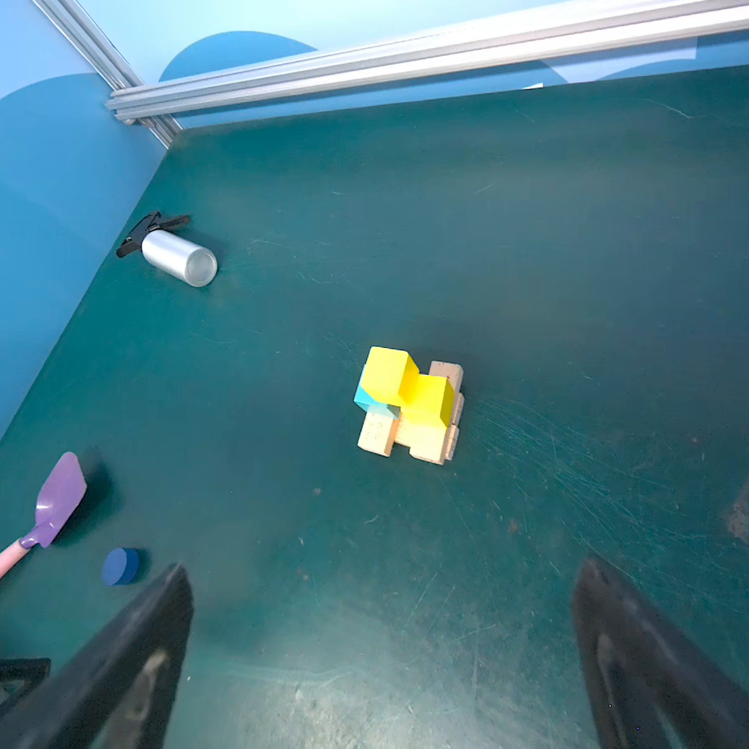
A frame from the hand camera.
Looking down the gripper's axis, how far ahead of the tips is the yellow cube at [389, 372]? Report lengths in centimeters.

~19.4 centimeters

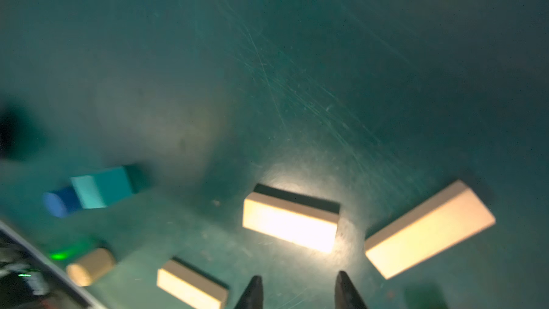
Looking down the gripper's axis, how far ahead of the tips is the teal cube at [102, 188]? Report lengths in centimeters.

~10.4 centimeters

